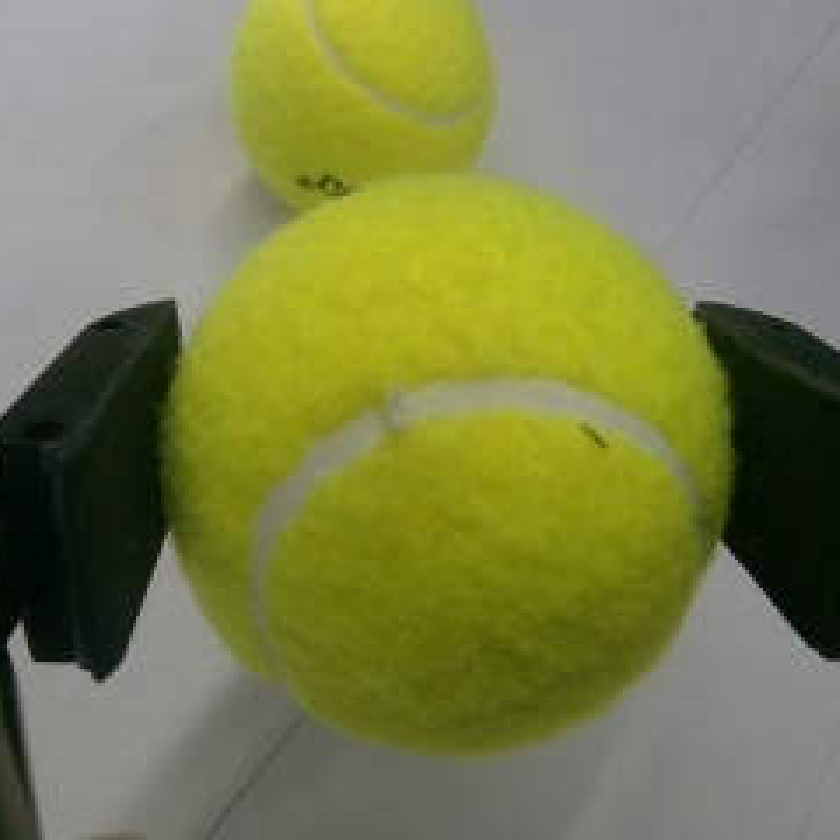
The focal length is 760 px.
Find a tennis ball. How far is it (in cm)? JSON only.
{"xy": [449, 411], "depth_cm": 7.3}
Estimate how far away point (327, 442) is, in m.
0.08
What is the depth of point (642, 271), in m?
0.09
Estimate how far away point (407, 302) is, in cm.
7.7
